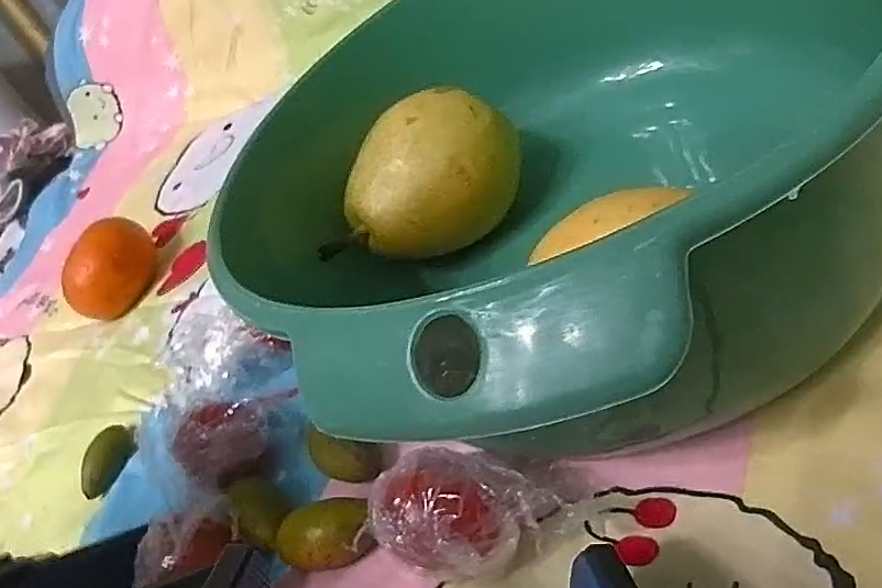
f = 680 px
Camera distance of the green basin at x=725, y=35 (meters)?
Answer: 0.203 m
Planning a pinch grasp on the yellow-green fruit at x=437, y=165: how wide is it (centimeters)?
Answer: 5.3 cm
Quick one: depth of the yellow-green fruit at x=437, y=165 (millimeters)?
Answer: 208 mm
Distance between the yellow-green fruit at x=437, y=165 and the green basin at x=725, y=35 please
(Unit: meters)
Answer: 0.119 m
